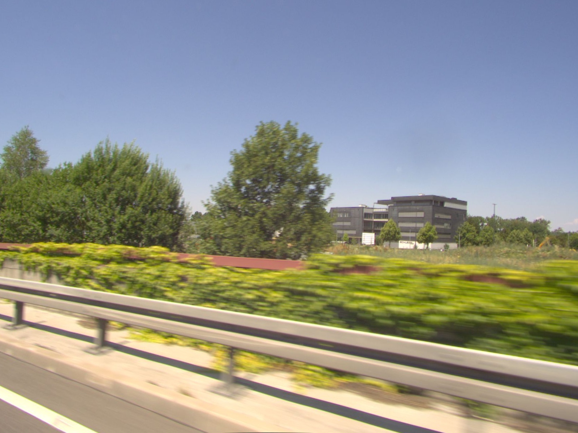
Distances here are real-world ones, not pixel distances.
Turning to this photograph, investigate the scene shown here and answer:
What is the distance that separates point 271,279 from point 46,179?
2134 cm

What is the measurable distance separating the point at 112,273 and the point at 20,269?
112 inches

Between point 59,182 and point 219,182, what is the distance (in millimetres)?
9503

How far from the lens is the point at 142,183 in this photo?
18657 millimetres

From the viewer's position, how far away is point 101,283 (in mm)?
5397

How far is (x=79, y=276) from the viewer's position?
576 cm

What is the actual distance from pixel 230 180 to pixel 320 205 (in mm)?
4987

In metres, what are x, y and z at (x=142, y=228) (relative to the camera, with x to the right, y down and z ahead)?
(-7.83, 0.62, 18.44)

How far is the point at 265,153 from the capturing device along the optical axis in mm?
15562

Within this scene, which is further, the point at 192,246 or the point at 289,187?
the point at 192,246

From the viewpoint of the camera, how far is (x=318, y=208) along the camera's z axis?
15793mm

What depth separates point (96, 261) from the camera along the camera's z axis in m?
5.76

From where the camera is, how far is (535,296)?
41.7 ft

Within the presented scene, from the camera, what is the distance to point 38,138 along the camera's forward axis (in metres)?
27.6

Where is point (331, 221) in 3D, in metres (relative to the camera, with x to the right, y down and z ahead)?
(1.92, 0.23, 16.25)

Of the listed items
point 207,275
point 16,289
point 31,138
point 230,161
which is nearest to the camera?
point 207,275

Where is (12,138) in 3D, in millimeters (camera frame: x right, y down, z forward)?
(-21662, -5931, 26565)

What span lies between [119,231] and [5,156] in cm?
1679

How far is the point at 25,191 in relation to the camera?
787 inches

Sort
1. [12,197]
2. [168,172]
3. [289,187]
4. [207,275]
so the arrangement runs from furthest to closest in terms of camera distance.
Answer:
[12,197], [168,172], [289,187], [207,275]

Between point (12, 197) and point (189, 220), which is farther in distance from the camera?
point (12, 197)

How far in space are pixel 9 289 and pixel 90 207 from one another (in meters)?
13.9

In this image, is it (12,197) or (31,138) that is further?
(31,138)
